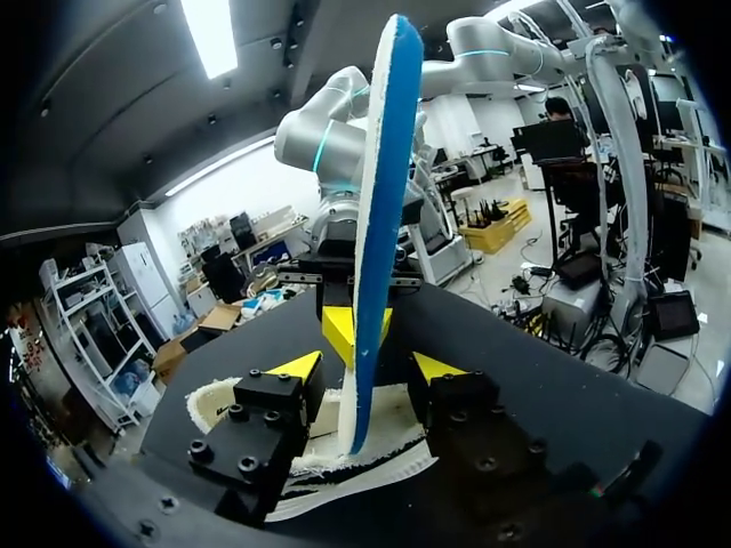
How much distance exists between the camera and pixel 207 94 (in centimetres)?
225.8

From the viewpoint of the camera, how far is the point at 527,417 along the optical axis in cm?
14.2

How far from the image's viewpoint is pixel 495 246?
6.619 ft

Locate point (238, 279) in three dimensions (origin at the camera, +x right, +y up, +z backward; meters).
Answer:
(-1.981, -0.173, -3.316)

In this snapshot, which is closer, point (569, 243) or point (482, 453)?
point (482, 453)

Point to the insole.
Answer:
(377, 218)

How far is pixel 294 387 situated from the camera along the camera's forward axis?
0.245 feet

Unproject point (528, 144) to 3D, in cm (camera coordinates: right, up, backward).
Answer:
(97.6, 75.2, -108.9)

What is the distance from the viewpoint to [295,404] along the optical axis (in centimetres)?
7.1

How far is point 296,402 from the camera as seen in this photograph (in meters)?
0.072

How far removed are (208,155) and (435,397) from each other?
4.784 m

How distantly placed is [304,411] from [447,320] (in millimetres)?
274

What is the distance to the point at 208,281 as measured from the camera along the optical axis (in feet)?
10.119

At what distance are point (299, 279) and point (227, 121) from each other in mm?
4756

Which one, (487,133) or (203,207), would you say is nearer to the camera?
(203,207)

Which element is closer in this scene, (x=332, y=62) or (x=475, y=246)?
(x=475, y=246)

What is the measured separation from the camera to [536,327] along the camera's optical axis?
1.009 metres

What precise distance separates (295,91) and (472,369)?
177.90 inches
